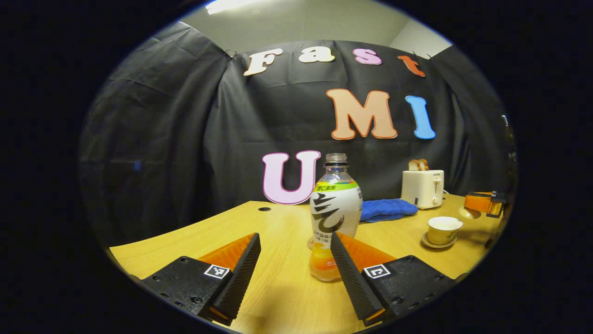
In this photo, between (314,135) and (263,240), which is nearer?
(263,240)

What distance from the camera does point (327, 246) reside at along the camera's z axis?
16.2cm

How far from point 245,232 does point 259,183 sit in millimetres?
468

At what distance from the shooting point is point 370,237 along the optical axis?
1.003 feet

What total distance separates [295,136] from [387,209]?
0.617m

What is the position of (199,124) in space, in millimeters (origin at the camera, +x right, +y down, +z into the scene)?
(-578, -302, 700)

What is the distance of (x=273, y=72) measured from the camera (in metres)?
0.796

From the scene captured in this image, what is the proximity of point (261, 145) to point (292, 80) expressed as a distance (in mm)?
510

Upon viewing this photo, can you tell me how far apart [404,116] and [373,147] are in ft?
1.037

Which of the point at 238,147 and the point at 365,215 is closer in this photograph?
the point at 365,215

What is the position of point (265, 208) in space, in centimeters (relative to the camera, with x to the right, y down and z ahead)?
(-14.8, 20.3, 65.0)

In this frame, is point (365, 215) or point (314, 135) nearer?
point (365, 215)

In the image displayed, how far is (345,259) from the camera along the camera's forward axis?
0.298 ft

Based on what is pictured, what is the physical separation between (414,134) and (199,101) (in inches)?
51.39

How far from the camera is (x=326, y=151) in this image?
769 millimetres

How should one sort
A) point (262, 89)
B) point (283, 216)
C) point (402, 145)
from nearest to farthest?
point (283, 216) < point (402, 145) < point (262, 89)

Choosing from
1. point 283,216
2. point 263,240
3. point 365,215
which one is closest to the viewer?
point 263,240

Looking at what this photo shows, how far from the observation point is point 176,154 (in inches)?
22.25

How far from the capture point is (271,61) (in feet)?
2.626

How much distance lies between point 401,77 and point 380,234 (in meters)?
1.050

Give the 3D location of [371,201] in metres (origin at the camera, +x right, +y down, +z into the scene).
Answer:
(0.303, 0.148, 0.542)

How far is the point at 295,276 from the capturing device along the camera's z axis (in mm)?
184

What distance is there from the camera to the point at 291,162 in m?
0.818
